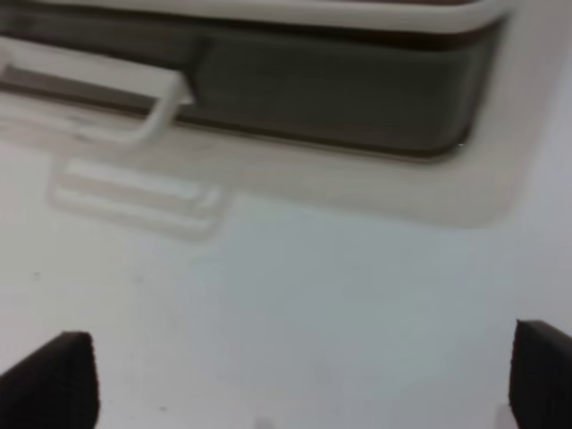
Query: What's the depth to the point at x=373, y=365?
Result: around 0.230 m
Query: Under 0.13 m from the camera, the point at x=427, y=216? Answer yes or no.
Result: no
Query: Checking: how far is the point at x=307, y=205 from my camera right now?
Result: around 0.255 m
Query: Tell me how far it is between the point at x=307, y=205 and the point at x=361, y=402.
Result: around 0.090 m
